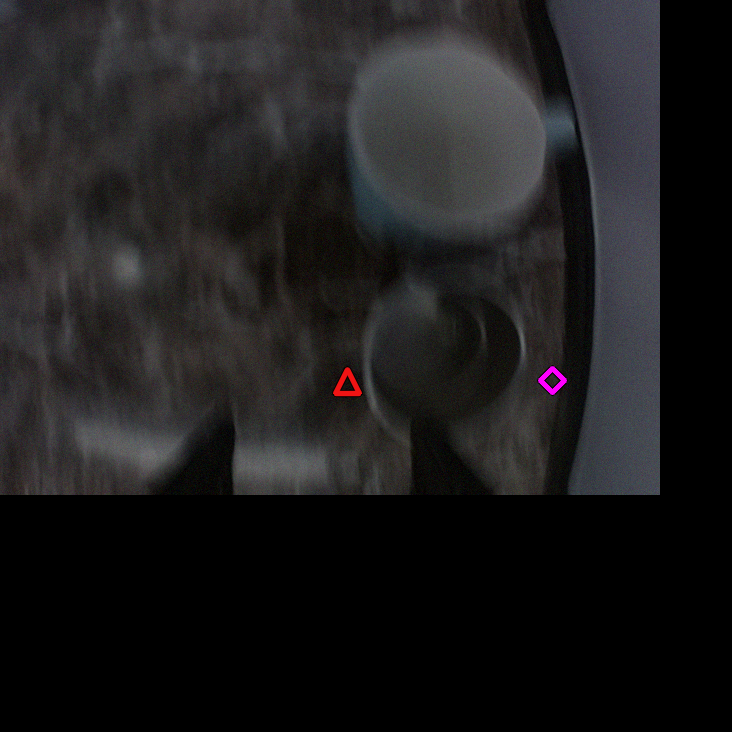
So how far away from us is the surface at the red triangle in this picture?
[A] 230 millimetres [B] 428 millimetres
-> [A]
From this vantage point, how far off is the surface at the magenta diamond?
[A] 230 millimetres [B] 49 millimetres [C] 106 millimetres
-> [A]
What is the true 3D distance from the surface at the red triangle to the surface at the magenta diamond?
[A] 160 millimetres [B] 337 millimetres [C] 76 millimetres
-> [A]
